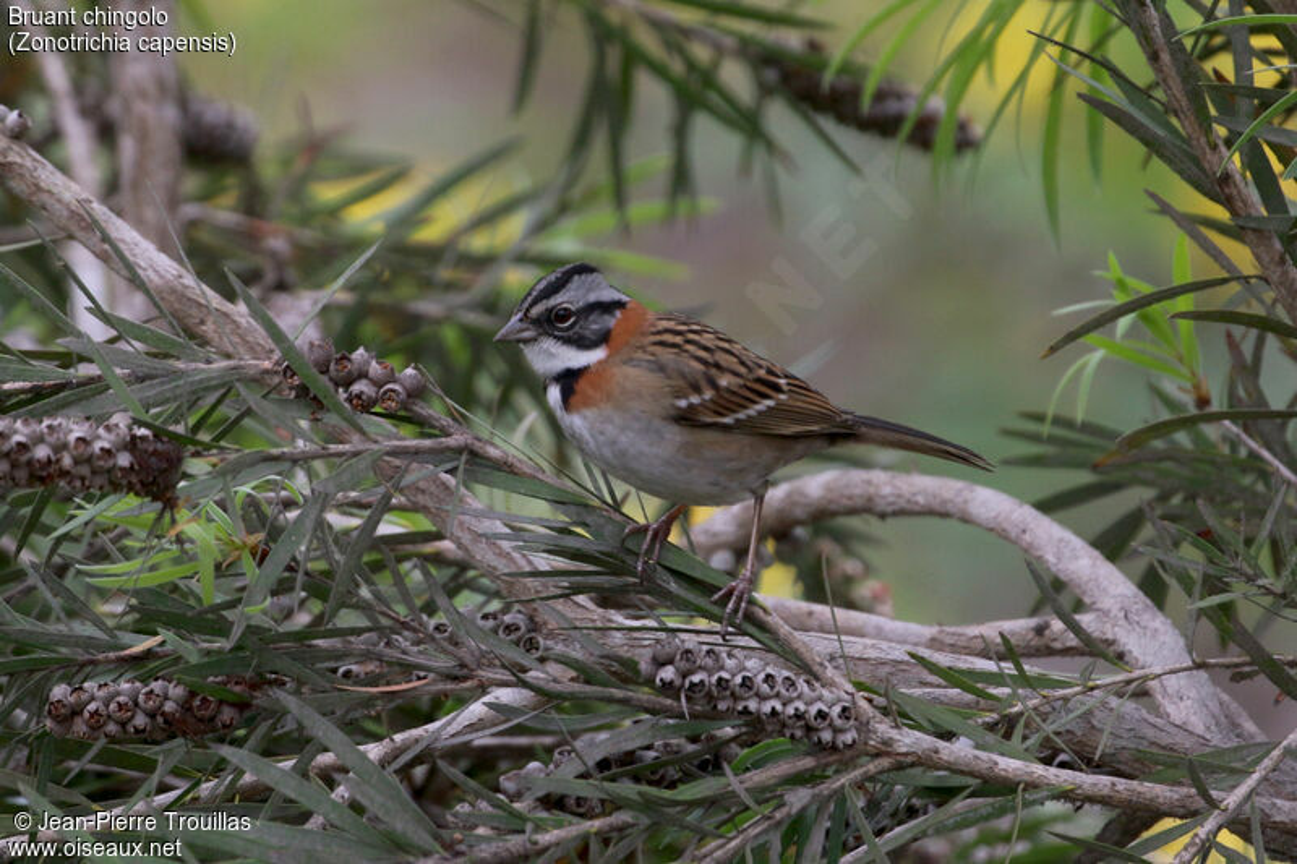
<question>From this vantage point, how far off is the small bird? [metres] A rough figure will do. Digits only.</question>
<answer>0.54</answer>
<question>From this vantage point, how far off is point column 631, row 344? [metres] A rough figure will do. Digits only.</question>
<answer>0.57</answer>
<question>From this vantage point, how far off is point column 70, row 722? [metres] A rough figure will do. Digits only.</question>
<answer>0.37</answer>
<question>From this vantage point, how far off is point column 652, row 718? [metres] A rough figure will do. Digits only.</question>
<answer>0.37</answer>
